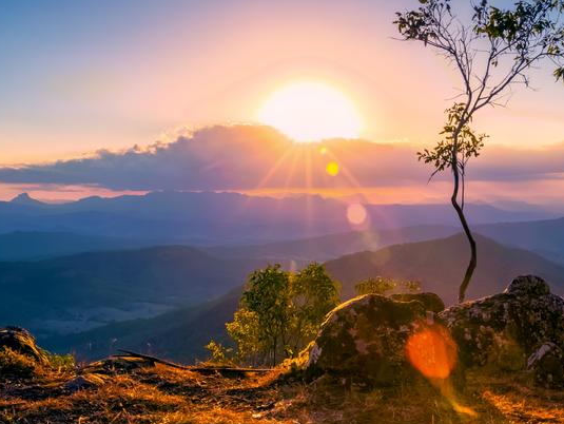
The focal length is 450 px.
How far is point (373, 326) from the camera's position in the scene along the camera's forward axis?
11.9 meters

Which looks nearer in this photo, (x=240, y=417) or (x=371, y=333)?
(x=240, y=417)

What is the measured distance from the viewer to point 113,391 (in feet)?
34.7

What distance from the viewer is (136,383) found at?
38.5ft

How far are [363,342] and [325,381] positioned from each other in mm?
1367

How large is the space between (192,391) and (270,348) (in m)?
28.6

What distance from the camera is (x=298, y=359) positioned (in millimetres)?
13132

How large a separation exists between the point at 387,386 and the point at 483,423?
233cm

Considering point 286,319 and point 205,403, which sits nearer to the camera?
point 205,403

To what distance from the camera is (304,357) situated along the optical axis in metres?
13.0

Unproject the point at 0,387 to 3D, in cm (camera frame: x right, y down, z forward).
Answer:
(-688, 430, 1078)

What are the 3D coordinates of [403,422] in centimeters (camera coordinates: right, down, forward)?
(235, 409, 889)

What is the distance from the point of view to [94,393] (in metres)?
10.3

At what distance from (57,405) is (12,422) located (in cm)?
105

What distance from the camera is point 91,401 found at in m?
9.91

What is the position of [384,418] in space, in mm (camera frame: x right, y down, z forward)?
(2041, 4141, 9163)

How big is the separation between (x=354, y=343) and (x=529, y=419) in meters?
4.00

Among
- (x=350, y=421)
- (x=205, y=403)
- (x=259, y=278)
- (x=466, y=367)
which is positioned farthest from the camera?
(x=259, y=278)

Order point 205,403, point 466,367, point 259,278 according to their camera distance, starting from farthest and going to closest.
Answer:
1. point 259,278
2. point 466,367
3. point 205,403

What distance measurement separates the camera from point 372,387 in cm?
1088

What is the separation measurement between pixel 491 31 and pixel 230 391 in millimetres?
20918

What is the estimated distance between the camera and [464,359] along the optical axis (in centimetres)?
1477

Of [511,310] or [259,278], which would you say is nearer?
[511,310]
